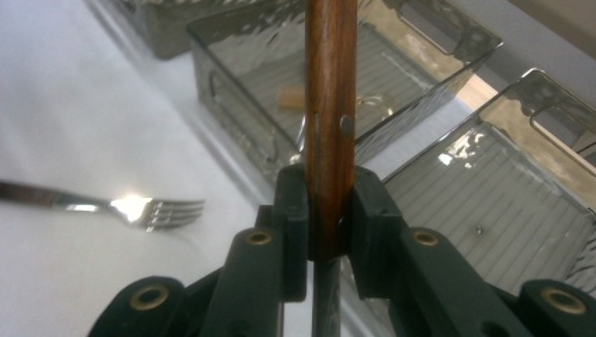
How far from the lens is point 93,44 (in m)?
0.30

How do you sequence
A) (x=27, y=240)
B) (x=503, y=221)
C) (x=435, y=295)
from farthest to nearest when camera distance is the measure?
(x=503, y=221)
(x=27, y=240)
(x=435, y=295)

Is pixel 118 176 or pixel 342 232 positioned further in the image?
pixel 118 176

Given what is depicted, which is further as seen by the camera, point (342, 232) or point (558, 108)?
point (558, 108)

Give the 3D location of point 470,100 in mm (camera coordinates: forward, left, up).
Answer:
(366, -208, 82)

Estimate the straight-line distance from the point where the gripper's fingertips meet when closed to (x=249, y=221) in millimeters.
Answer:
140

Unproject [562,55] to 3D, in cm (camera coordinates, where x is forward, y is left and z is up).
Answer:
(162.7, -142.2, 60.8)

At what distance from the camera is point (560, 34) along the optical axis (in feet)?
3.99

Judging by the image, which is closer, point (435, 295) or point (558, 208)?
point (435, 295)

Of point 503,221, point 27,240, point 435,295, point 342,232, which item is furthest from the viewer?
point 503,221

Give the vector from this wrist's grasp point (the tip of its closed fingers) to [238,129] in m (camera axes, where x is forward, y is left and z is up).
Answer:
(0.136, 0.057, 0.038)

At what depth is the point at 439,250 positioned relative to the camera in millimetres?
63

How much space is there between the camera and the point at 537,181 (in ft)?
1.04

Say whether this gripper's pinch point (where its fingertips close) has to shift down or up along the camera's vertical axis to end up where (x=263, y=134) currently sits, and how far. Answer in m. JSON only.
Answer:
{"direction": "up", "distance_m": 0.031}

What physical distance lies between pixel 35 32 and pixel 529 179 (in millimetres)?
515

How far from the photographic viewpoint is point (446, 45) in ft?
1.13

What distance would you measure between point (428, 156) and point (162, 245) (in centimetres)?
25.2

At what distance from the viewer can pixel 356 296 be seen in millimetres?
225

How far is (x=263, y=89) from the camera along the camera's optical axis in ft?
1.01

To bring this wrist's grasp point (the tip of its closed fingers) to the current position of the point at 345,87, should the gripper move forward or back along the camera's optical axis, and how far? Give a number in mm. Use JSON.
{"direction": "back", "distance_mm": 44}

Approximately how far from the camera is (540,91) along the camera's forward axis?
0.29 metres

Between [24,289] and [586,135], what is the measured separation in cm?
46.3

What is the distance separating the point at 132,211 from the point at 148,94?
0.380ft

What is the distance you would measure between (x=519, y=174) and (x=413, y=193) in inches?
5.19

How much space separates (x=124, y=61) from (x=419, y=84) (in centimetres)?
31.8

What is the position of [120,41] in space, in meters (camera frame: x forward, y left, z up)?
(0.308, 0.180, 0.130)

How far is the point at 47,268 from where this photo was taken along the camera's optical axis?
0.20 m
